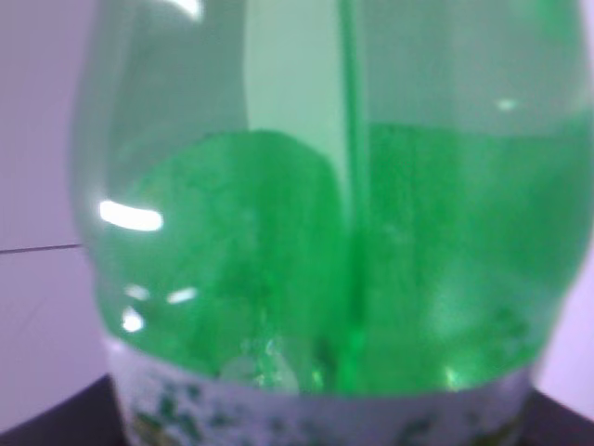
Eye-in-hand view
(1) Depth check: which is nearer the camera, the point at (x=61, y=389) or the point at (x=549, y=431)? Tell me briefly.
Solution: The point at (x=549, y=431) is the nearer one.
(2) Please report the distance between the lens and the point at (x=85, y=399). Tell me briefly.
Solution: The point at (x=85, y=399) sits about 2.9 in away.
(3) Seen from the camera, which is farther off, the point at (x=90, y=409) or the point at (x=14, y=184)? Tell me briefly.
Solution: The point at (x=14, y=184) lies farther out.
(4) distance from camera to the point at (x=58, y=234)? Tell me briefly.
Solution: It's about 14.9 in away.
